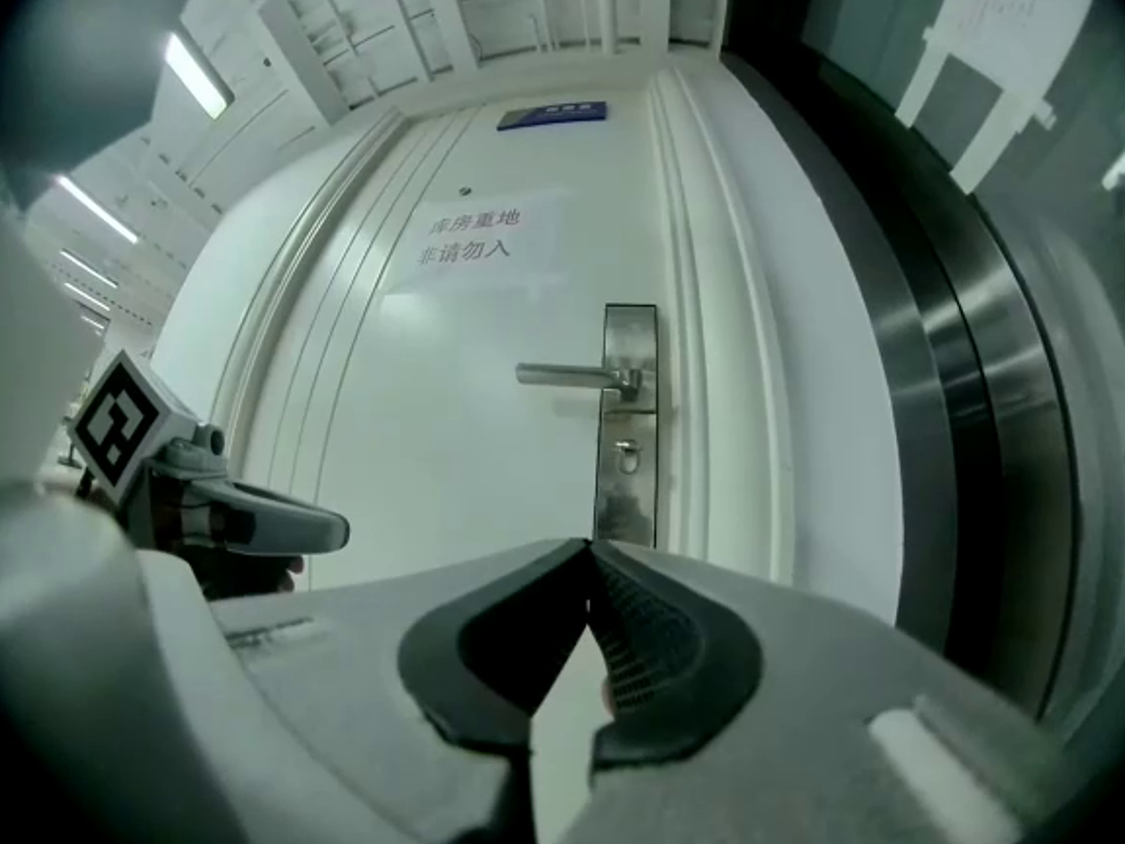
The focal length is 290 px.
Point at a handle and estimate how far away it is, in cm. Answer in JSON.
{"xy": [624, 379], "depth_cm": 29.4}
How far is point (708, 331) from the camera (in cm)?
32.7
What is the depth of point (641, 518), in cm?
30.0
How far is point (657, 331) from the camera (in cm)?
36.9
